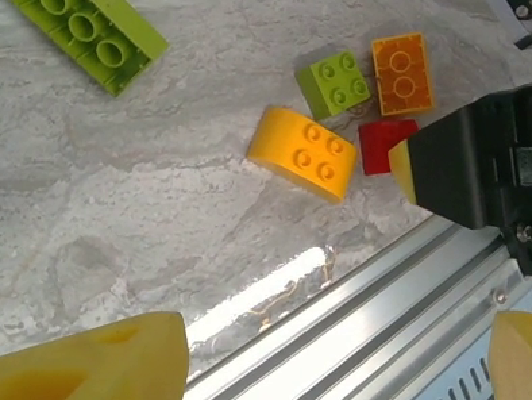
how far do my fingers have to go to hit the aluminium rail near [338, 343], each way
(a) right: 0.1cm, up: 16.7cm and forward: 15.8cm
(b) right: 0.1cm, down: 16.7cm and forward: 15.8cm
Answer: (b)
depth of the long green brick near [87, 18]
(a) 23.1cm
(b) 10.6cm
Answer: (a)
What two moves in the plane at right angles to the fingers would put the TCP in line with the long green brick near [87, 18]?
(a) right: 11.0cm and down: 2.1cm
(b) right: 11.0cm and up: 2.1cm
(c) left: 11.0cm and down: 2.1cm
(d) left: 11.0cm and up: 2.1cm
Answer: (d)
